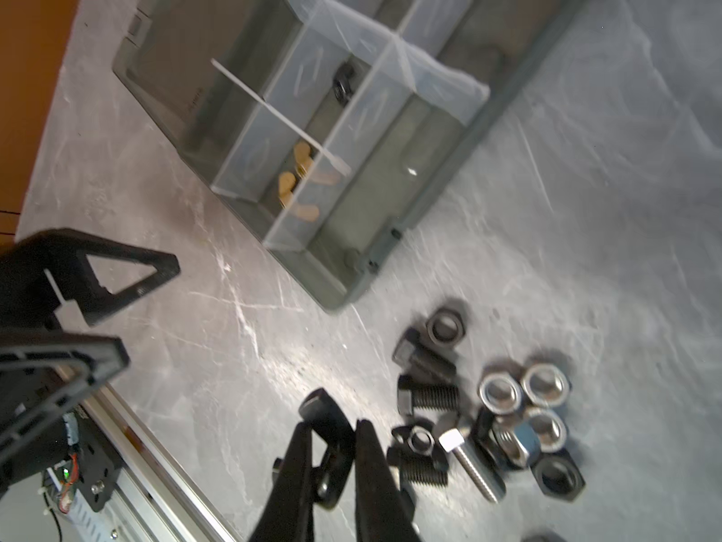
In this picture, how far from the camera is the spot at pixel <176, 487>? about 31.6 centimeters
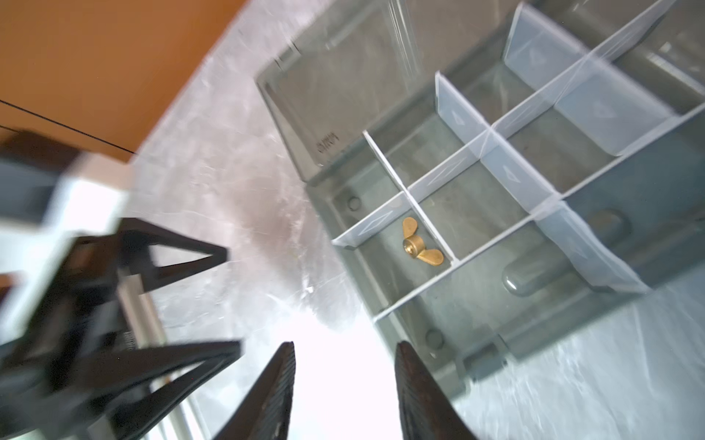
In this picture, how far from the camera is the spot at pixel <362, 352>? about 23.7 centimeters
